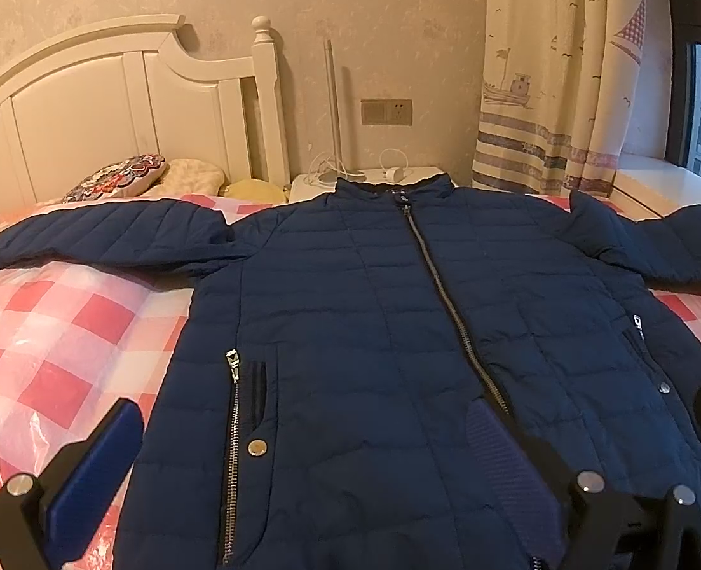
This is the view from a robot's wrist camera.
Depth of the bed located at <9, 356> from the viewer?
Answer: Approximately 27.3 cm.
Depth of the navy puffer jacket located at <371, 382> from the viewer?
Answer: Approximately 28.7 cm.
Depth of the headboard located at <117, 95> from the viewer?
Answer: Approximately 107.8 cm.
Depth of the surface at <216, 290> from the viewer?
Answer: Approximately 40.1 cm.
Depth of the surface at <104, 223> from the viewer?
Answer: Approximately 46.8 cm.
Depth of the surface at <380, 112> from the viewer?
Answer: Approximately 125.9 cm.
